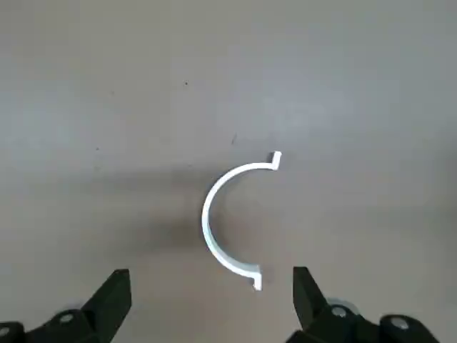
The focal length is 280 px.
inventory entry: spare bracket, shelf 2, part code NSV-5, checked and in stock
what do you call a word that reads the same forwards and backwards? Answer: a palindrome
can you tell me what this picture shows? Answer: a white c-shaped piece with small bent ends sits on a plain greyish surface, with two black gripper fingers reaching in from the bottom.
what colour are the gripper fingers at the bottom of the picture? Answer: the gripper fingers are black.
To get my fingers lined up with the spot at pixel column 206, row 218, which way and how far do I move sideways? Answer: The horizontal offset in the image from the tool tip to the spot at pixel column 206, row 218 is 2.4 cm left.
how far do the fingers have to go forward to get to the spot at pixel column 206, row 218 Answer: The approach depth from the fingertips to the spot at pixel column 206, row 218 is about 22.1 cm.
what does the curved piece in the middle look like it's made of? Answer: probably plastic
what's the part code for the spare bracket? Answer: the part code is NSV-5.
